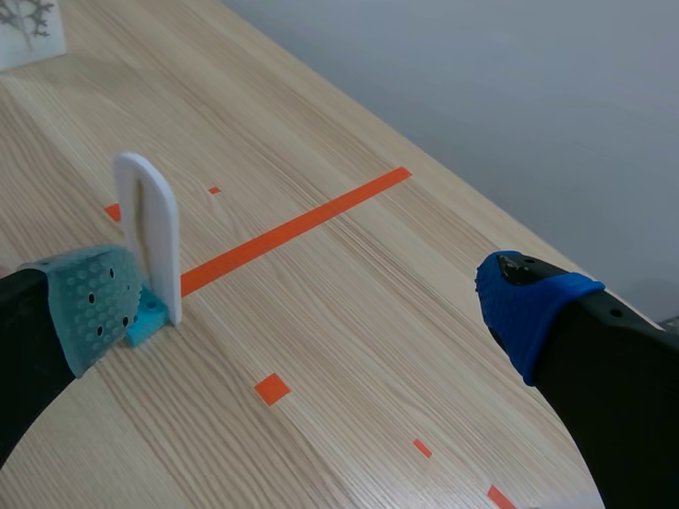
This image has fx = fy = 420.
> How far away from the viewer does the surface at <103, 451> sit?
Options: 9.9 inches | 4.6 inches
9.9 inches
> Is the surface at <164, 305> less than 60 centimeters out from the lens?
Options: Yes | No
Yes
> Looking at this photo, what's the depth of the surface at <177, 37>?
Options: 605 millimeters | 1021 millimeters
605 millimeters
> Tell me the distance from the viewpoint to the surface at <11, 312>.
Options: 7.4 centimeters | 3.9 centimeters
7.4 centimeters
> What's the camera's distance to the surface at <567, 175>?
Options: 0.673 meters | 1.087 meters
1.087 meters
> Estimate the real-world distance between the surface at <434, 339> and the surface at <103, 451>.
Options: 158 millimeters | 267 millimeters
267 millimeters
